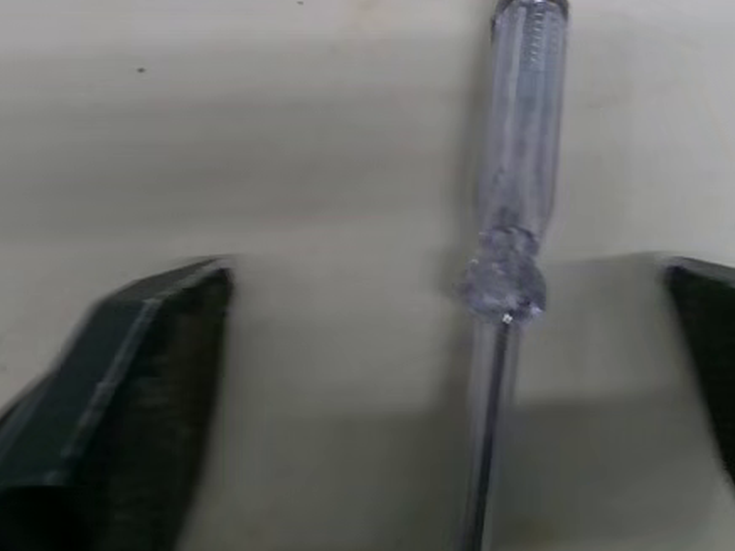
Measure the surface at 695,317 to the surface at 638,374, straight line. 17 mm
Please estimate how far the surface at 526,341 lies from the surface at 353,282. 29 mm
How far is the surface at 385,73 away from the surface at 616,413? 69 mm
